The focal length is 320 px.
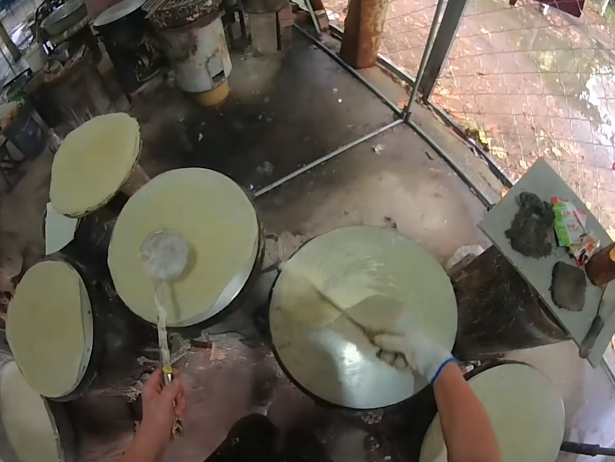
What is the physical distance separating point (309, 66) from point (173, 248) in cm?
203.2

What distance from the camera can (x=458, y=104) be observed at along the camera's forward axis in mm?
2090

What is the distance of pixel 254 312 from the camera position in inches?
34.21

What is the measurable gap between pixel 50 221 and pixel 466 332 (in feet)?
5.803

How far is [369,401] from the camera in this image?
0.552 metres

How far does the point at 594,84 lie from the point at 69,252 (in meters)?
5.731

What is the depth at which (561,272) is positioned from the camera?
532 millimetres

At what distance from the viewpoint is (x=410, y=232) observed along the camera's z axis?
156.5 centimetres

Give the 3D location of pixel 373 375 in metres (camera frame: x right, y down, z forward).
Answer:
(0.127, 0.293, 0.576)

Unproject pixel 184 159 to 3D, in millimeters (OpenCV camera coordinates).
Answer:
(-802, -445, 1890)

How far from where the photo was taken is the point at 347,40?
210.3 centimetres

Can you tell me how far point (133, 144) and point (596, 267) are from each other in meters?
1.261

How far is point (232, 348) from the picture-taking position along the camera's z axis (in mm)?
1361

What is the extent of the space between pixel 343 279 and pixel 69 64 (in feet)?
7.067

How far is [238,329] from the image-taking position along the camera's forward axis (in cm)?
87.1

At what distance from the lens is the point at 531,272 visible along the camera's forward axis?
560mm

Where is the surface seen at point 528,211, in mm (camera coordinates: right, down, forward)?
(498, -35, 585)
